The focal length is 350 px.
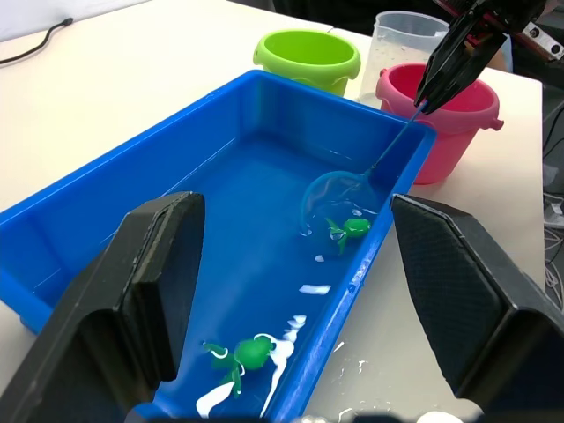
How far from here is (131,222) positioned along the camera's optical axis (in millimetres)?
69

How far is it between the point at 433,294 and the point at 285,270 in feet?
0.578

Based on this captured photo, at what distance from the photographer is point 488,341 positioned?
0.058 meters

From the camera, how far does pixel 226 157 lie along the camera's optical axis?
0.340m

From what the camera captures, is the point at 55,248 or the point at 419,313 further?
the point at 55,248

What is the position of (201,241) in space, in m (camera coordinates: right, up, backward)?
(-0.020, -0.007, -0.090)

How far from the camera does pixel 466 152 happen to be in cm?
38.6

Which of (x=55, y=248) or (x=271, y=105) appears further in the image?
(x=271, y=105)

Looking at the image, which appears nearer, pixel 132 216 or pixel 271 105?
pixel 132 216

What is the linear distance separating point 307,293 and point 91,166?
162mm

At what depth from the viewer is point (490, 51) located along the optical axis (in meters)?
0.216

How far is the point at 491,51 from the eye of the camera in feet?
0.709

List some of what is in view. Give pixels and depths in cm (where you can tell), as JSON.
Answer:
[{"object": "small net", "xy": [340, 196]}, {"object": "green toy fish", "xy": [353, 228], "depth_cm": 26.1}, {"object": "clear cup", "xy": [397, 40]}]

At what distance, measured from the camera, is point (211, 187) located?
31.1 centimetres

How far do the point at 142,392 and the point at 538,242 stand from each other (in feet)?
1.147

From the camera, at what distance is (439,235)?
70 millimetres

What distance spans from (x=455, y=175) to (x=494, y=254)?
12.48 inches

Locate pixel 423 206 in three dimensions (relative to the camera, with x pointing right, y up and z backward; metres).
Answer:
(0.034, 0.001, -0.083)
